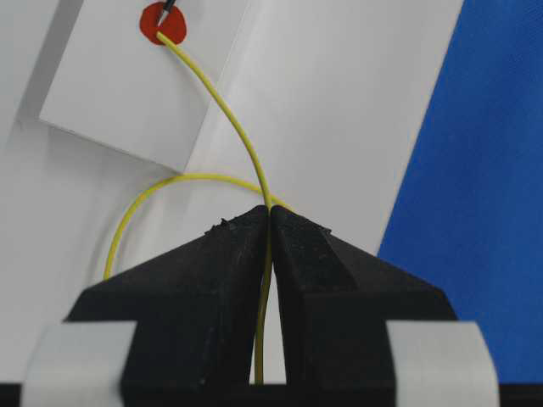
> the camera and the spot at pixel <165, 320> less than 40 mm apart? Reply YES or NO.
NO
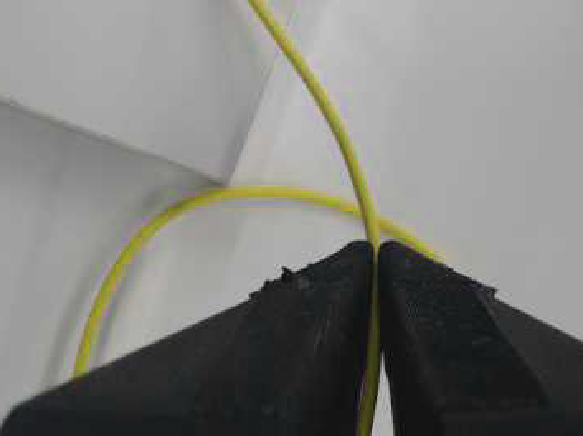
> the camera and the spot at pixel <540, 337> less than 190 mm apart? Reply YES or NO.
YES
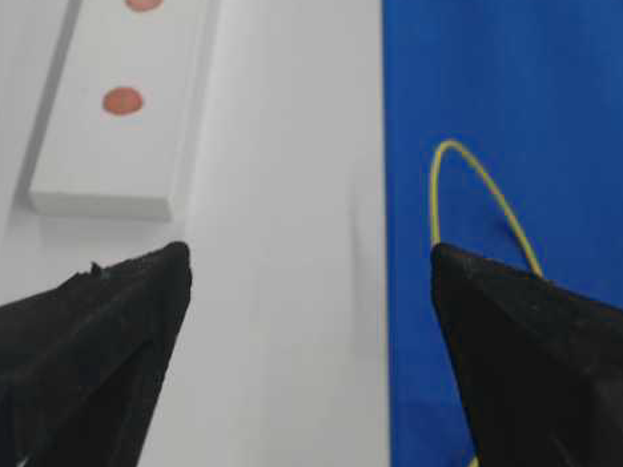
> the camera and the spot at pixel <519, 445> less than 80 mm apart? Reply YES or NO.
NO
